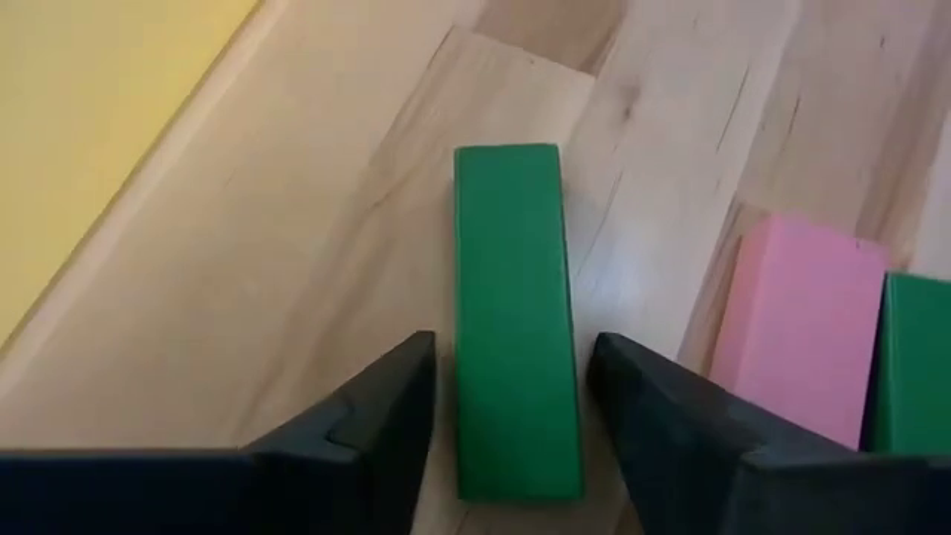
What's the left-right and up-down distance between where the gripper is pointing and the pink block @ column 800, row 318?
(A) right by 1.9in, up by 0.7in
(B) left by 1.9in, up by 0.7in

A

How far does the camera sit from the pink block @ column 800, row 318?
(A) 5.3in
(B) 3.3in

B

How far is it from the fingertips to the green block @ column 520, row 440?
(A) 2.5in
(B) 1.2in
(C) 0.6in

B

